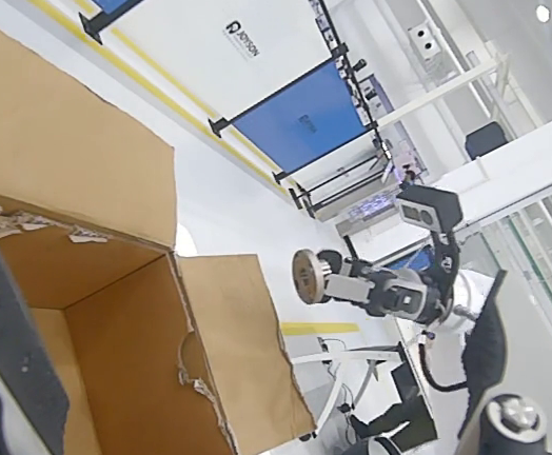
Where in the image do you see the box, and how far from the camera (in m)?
[39, 140], 0.381 m

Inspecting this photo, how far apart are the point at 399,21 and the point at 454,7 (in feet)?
3.305

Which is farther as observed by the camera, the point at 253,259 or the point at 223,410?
the point at 253,259

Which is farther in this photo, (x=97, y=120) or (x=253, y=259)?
(x=253, y=259)

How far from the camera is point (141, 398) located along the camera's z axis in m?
0.537

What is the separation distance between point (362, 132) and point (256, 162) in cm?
101.6

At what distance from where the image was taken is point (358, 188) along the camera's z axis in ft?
19.107

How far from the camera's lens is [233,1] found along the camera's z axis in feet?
8.997

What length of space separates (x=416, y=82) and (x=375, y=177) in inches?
78.41

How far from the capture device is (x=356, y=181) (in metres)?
5.715

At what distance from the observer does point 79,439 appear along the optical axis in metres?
0.515

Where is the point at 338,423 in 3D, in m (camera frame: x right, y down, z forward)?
(0.398, 1.241, 3.135)

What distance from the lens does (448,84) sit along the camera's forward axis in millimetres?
6847

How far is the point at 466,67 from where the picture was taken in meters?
7.142

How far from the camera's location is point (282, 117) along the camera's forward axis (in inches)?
156.41

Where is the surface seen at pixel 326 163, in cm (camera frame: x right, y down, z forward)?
(50.2, -63.5, 512.2)

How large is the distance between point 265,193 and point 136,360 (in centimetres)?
395.5

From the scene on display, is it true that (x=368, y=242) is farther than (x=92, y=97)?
Yes
